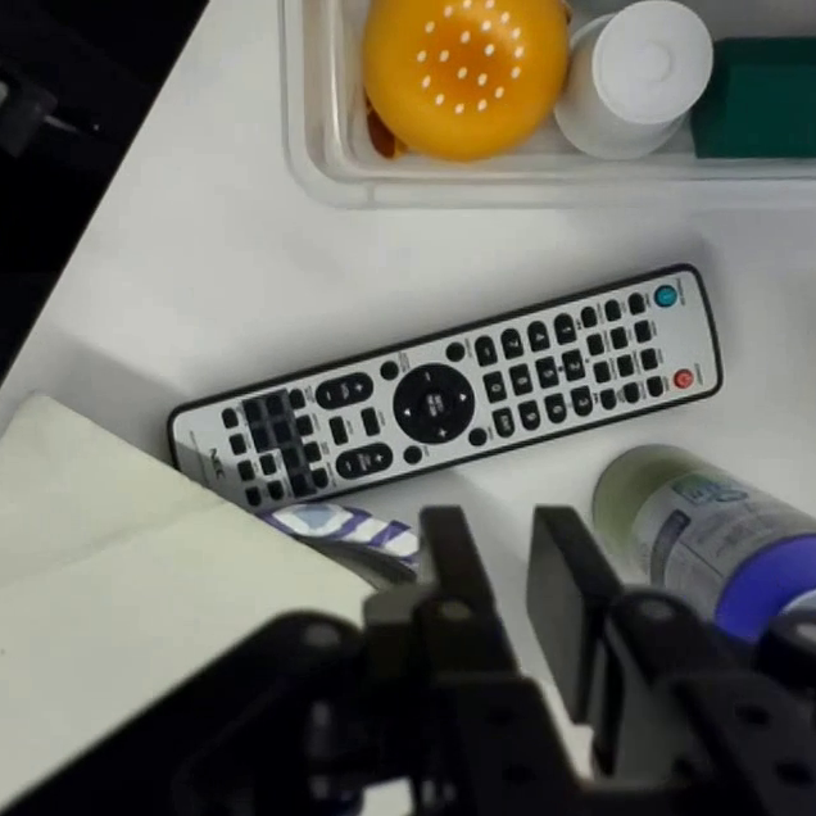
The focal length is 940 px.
Tell me how wide the remote control at (436, 394) is.
A: 0.050 m
B: 0.026 m
A

what is distance of the red button at (684, 379) to the camera
A: 0.784 m
B: 1.708 m
C: 0.360 m
C

Tell me the distance from the camera to the remote control at (436, 394).
A: 0.362 m
B: 0.221 m
C: 0.970 m
D: 0.592 m
A

Figure out the length of the remote control at (436, 394).
A: 0.209 m
B: 0.123 m
C: 0.357 m
D: 0.608 m
A

